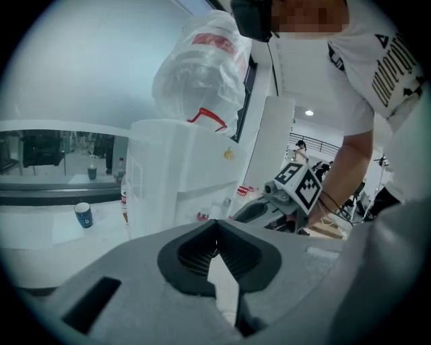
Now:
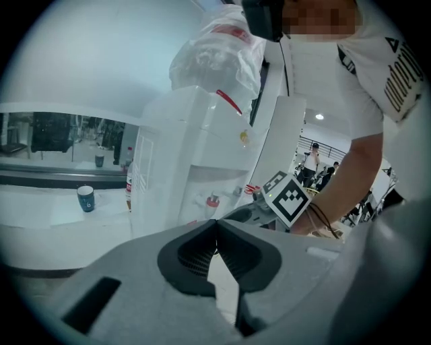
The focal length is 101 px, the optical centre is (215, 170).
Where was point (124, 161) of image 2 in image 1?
[116, 172]
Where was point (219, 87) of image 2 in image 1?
[201, 104]
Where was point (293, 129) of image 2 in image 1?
[283, 129]
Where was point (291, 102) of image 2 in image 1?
[280, 102]
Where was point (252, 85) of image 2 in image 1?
[236, 97]
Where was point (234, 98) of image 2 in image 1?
[218, 113]
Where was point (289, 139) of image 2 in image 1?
[279, 139]
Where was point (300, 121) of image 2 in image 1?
[289, 120]
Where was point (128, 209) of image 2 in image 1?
[126, 222]
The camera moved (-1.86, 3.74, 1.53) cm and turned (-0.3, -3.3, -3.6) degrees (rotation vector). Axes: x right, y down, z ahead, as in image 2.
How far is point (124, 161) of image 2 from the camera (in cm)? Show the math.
In image 1: (116, 172)
Lens distortion: too large to triangulate
Estimated depth ≈ 62.3 cm
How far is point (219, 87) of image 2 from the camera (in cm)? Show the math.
In image 1: (201, 104)
Lens distortion: too large to triangulate
Estimated depth ≈ 19.9 cm
